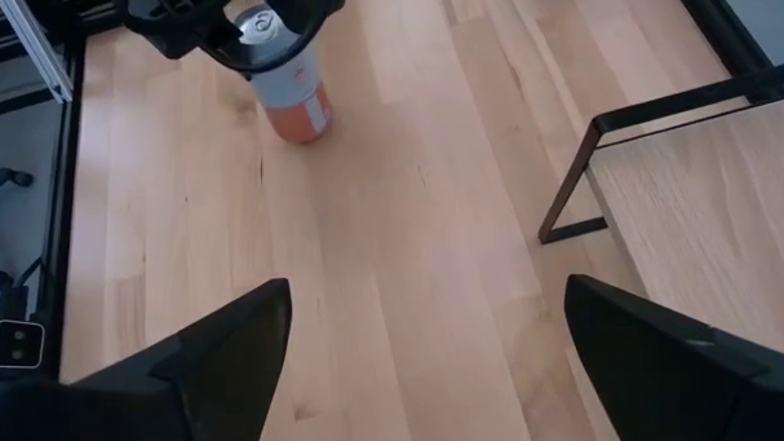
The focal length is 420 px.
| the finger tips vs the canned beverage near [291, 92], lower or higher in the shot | lower |
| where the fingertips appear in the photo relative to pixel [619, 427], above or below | above |
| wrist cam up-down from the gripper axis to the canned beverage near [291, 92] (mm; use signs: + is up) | 42 |
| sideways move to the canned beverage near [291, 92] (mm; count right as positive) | -100 |
